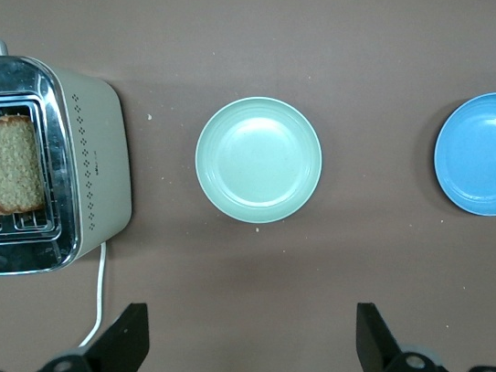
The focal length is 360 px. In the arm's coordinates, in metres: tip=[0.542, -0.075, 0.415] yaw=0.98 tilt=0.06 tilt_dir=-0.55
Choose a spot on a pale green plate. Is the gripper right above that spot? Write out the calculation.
Pale green plate: pixel (258, 149)
Spot straight below the gripper: (269, 177)
Gap right in the picture ≈ -0.017 m
Gap up in the picture ≈ 0.045 m
Picture right, in the arm's axes = (cos(yaw), sin(yaw)) = (cos(0.98), sin(0.98)) = (0.557, 0.830)
Picture up, in the arm's axes = (-sin(yaw), cos(yaw)) = (-0.830, 0.557)
Move = gap right · picture right + gap up · picture up = -0.017 · (0.557, 0.830) + 0.045 · (-0.830, 0.557) = (-0.047, 0.011) m
Target = tip + move = (0.542, -0.075) + (-0.047, 0.011) = (0.495, -0.064) m
Length of the move = √((-0.047)² + 0.011²) = 0.048 m
Lined up (within 0.02 m)? 0.048 ≥ 0.02, so no
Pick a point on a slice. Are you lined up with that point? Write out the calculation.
Slice: pixel (12, 186)
Spot straight below the gripper: (269, 177)
Gap right in the picture ≈ -0.273 m
Gap up in the picture ≈ 0.025 m (measured parallel to the ground, though from here the point appears below the landing spot)
Picture right, in the arm's axes = (cos(yaw), sin(yaw)) = (cos(0.98), sin(0.98)) = (0.557, 0.830)
Picture up, in the arm's axes = (-sin(yaw), cos(yaw)) = (-0.830, 0.557)
Move = gap right · picture right + gap up · picture up = -0.273 · (0.557, 0.830) + 0.025 · (-0.830, 0.557) = (-0.173, -0.213) m
Target = tip + move = (0.542, -0.075) + (-0.173, -0.213) = (0.369, -0.288) m
Length of the move = √((-0.173)² + (-0.213)²) = 0.274 m
Lined up (within 0.02 m)? 0.274 ≥ 0.02, so no
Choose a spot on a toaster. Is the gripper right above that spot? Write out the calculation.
Toaster: pixel (73, 109)
Spot straight below the gripper: (269, 177)
Gap right in the picture ≈ -0.225 m
Gap up in the picture ≈ 0.107 m
Picture right, in the arm's axes = (cos(yaw), sin(yaw)) = (cos(0.98), sin(0.98)) = (0.557, 0.830)
Picture up, in the arm's axes = (-sin(yaw), cos(yaw)) = (-0.830, 0.557)
Move = gap right · picture right + gap up · picture up = -0.225 · (0.557, 0.830) + 0.107 · (-0.830, 0.557) = (-0.214, -0.127) m
Target = tip + move = (0.542, -0.075) + (-0.214, -0.127) = (0.328, -0.202) m
Length of the move = √((-0.214)² + (-0.127)²) = 0.249 m
Lined up (within 0.02 m)? 0.249 ≥ 0.02, so no
